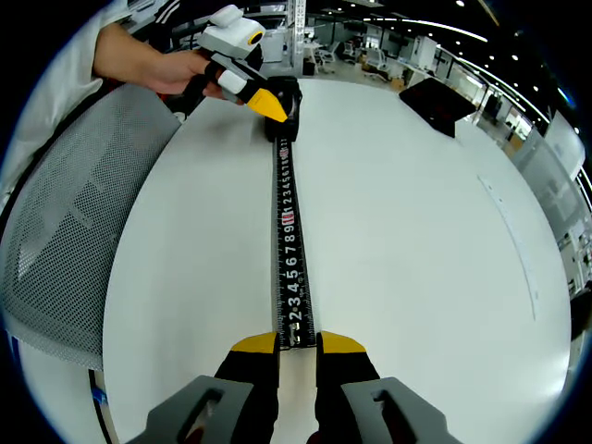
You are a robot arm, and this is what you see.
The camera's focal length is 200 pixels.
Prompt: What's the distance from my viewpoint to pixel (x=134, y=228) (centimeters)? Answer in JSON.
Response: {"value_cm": 16.8}

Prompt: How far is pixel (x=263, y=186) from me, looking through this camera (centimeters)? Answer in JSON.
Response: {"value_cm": 20.1}

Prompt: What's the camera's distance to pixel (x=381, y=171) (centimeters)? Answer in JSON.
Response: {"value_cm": 22.3}

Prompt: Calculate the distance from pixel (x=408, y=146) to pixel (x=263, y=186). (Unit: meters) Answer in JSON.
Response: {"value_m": 0.248}

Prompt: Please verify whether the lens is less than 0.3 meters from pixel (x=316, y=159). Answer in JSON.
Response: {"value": true}

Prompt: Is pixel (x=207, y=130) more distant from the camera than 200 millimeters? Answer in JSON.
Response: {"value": true}

